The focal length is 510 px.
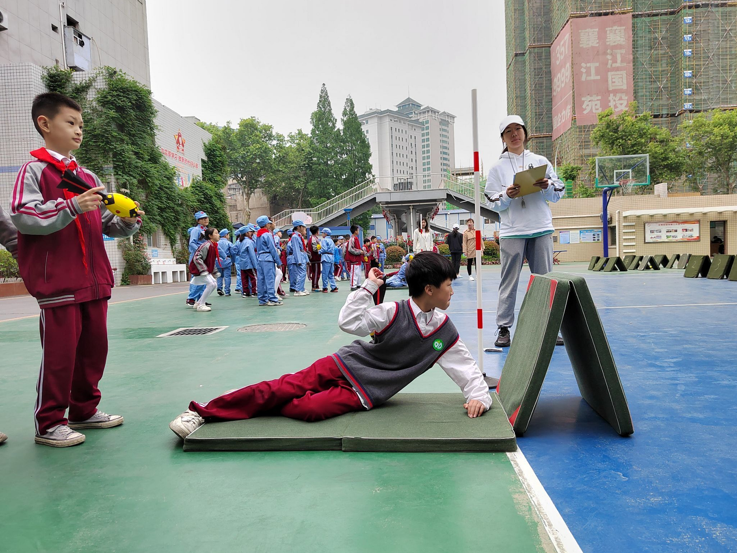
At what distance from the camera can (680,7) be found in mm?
40424

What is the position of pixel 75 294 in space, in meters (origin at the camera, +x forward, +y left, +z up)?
(2.63, 1.51, -0.09)

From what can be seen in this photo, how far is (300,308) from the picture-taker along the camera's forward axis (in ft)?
30.9

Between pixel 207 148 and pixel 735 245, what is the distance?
97.2 ft

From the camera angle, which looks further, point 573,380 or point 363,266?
point 363,266

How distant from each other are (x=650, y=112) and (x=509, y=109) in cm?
1937

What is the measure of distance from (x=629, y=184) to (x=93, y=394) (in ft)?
96.7

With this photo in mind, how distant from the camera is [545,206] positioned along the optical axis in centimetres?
446

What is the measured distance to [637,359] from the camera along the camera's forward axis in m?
4.11

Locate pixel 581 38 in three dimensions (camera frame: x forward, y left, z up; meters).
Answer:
(39.77, -16.78, 18.69)

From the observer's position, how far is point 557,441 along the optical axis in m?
2.44

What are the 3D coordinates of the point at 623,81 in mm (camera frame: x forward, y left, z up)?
(40305, -20318, 15579)

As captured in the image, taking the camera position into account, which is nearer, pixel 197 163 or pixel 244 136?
pixel 197 163

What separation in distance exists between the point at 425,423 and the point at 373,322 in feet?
1.88

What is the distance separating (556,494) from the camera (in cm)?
189

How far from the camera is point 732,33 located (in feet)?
129

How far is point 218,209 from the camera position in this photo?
2641 cm

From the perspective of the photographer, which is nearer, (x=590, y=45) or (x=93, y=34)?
(x=93, y=34)

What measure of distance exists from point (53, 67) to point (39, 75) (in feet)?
4.28

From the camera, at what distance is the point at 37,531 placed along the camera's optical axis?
1738 mm

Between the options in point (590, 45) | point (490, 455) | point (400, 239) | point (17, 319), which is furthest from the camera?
point (590, 45)

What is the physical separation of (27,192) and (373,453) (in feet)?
6.87

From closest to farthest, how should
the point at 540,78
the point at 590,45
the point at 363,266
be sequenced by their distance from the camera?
the point at 363,266
the point at 590,45
the point at 540,78
